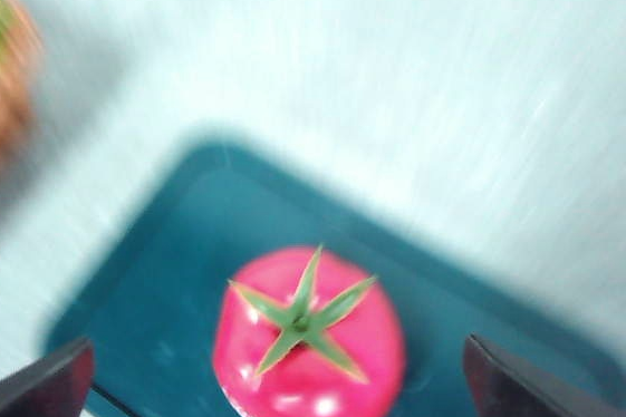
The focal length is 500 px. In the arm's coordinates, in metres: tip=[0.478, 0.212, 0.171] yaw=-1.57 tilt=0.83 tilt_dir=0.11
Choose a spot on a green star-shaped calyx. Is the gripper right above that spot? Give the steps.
Green star-shaped calyx: pixel (302, 319)
Where the gripper would land: (300, 393)
Error right in the picture ≈ 0.002 m
Error up in the picture ≈ 0.025 m
Picture right, in the arm's axes = (cos(yaw), sin(yaw)) = (cos(-1.57), sin(-1.57)) = (0.001, -1.000)
Picture up, in the arm's axes = (-sin(yaw), cos(yaw)) = (1.000, 0.001)
Move = error right · picture right + error up · picture up = 0.002 · (0.001, -1.000) + 0.025 · (1.000, 0.001) = (0.025, -0.002) m
Target = tip + move = (0.478, 0.212) + (0.025, -0.002) = (0.503, 0.210) m
Length of the move = √(0.025² + (-0.002)²) = 0.025 m
Lined up (within 0.02 m)? 0.025 ≥ 0.02, so no
